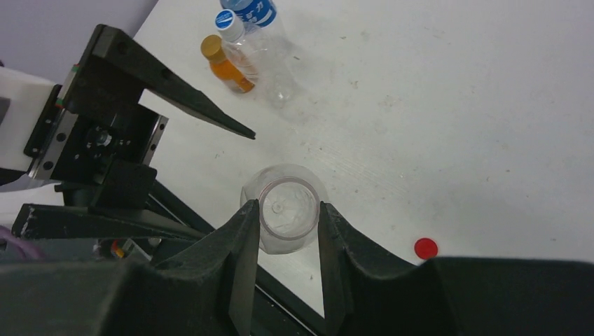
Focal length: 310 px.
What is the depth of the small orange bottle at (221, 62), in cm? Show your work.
True size ≈ 11.5 cm
Edges: (205, 39), (243, 92)
Apparent size = √((243 − 205)² + (92 − 39)²) = 65 px
Depth = focal length × true size ÷ apparent size = 310 × 11.5 ÷ 65 = 54.8 cm
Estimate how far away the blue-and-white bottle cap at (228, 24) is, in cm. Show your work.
True size ≈ 3.0 cm
Edges: (219, 33), (237, 17)
Apparent size = √((237 − 219)² + (33 − 17)²) = 24 px
Depth = focal length × true size ÷ apparent size = 310 × 3.0 ÷ 24 = 38.8 cm
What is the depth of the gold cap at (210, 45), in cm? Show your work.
True size ≈ 4.4 cm
Edges: (208, 36), (215, 62)
Apparent size = √((215 − 208)² + (62 − 36)²) = 27 px
Depth = focal length × true size ÷ apparent size = 310 × 4.4 ÷ 27 = 50.5 cm
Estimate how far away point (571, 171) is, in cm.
41.8
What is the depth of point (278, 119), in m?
0.559
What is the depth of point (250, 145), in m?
0.564
